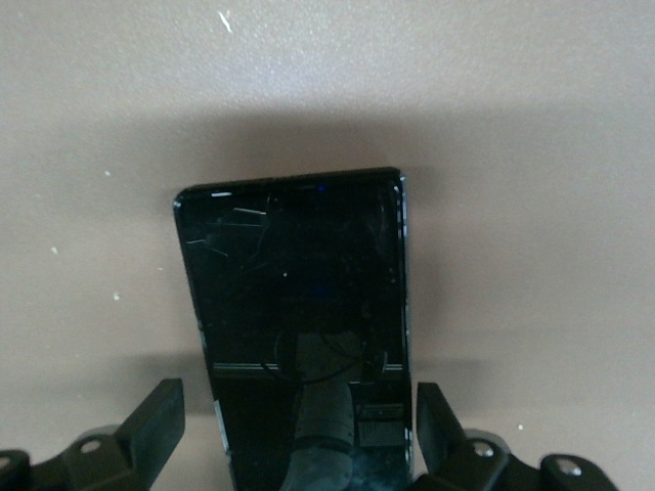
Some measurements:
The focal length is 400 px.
Query: Okay, the point at (472, 51) versus the point at (592, 289): which one's closer to the camera? Answer in a sentence.
Result: The point at (472, 51) sits closer.
Query: Okay, the point at (459, 318) versus the point at (504, 129): which one's closer to the camera? Answer in a sentence.
Result: The point at (504, 129) sits closer.
Query: Okay, the point at (534, 372) versus the black phone near (301, 326): which one's closer to the camera? Answer in a sentence.
Result: The black phone near (301, 326) sits closer.
Query: Quick one: depth of the point at (316, 282)? Round it. Answer in a sentence.
Result: I'd estimate 0.12m.
